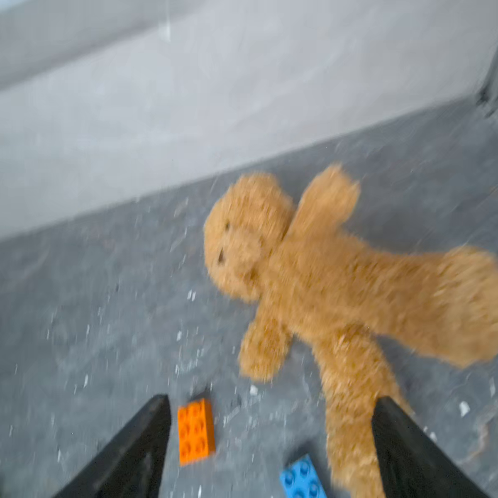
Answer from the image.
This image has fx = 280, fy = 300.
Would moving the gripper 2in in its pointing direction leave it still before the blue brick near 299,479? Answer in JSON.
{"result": true}
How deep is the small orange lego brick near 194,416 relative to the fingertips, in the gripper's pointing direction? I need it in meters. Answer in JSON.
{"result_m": 0.130}
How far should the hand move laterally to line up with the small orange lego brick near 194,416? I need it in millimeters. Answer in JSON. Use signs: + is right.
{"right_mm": -89}
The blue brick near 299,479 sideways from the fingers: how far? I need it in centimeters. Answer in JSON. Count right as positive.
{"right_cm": 2.0}
